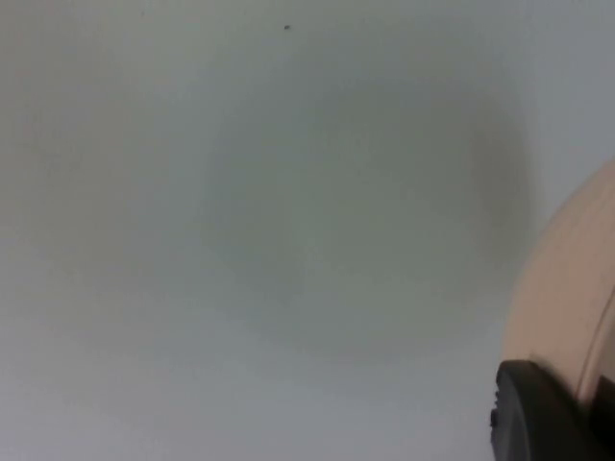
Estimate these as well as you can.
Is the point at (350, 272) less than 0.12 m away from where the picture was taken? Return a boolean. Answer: False
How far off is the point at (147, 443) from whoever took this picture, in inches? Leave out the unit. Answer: 9.7
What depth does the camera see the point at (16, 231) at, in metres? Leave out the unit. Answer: 0.232
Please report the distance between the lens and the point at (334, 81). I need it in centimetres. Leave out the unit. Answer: 25.7
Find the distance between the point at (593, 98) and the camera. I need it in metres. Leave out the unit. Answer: 0.285
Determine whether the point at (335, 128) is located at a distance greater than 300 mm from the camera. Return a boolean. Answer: False
